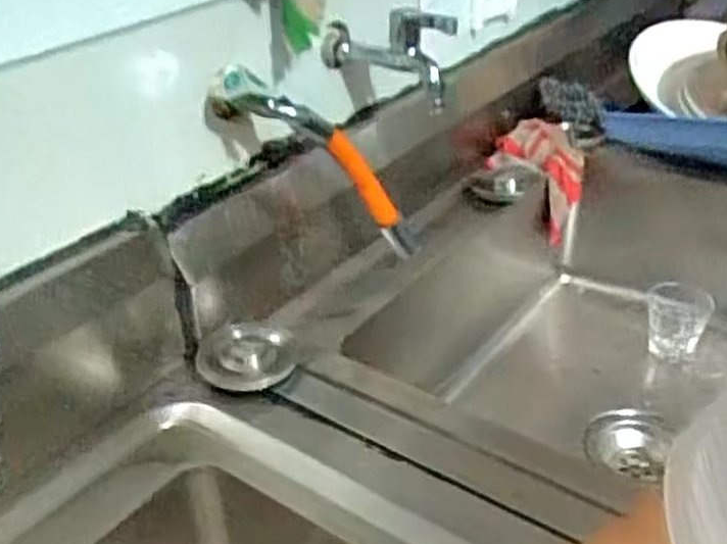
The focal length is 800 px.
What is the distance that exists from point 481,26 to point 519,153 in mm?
158

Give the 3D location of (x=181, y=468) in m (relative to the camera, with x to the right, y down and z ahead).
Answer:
(-0.134, 0.145, 0.587)

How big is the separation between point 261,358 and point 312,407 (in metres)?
0.064

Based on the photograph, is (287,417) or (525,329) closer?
(287,417)

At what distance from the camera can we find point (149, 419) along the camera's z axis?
2.029ft

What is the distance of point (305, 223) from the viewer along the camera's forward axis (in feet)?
2.453

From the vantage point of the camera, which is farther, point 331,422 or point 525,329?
point 525,329

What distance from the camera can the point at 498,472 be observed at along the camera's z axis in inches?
21.90

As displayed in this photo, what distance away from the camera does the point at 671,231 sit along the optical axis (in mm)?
1093

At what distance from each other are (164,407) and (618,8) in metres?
0.940

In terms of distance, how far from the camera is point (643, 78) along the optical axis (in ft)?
3.612

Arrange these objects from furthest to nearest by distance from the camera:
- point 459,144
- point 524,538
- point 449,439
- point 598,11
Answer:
point 598,11, point 459,144, point 449,439, point 524,538

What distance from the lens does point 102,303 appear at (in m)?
0.609

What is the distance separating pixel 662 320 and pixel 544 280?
0.162 metres

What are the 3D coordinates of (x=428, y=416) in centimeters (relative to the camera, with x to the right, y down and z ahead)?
(4.9, 11.0, 60.9)

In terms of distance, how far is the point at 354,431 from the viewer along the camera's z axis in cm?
59.6

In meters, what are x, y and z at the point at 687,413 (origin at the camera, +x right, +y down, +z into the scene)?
(0.356, 0.156, 0.889)

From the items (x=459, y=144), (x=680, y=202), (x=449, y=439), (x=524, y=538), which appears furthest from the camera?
(x=680, y=202)

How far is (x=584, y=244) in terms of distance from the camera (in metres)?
1.063

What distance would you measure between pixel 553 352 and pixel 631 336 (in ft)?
0.349

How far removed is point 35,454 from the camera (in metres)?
0.570

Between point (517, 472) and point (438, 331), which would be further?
point (438, 331)

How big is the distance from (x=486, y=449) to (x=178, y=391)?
0.251m
